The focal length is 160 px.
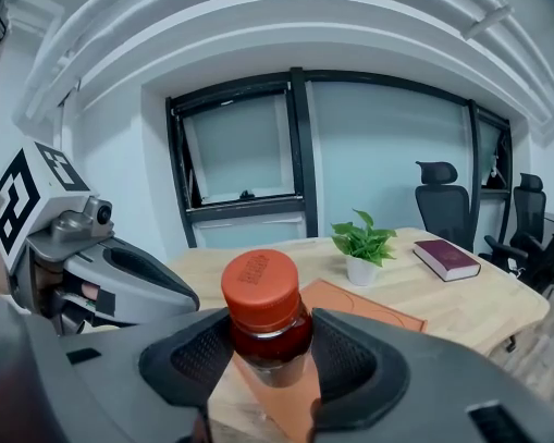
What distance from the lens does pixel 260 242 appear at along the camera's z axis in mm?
1245

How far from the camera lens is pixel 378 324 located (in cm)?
6.8

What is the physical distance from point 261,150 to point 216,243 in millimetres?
807

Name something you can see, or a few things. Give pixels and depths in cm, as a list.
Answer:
- small red-capped dark bottle [266, 295]: 6.3 cm

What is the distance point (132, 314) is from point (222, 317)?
66 mm

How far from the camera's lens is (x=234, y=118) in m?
1.110

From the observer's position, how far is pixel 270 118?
3.629ft

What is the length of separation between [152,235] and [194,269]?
46.4cm

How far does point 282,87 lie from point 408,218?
52.84 inches

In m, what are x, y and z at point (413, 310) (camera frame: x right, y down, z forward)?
(0.329, 0.210, 0.298)

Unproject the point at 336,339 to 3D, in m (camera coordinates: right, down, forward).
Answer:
(0.032, 0.062, 0.073)

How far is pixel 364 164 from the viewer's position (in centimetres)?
108.0

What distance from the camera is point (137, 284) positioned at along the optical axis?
88 mm

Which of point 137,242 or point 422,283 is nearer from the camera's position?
point 422,283

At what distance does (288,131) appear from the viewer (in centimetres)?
113.7

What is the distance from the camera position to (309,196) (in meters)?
1.038

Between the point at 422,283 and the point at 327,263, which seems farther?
the point at 327,263

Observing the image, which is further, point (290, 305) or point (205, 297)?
point (205, 297)
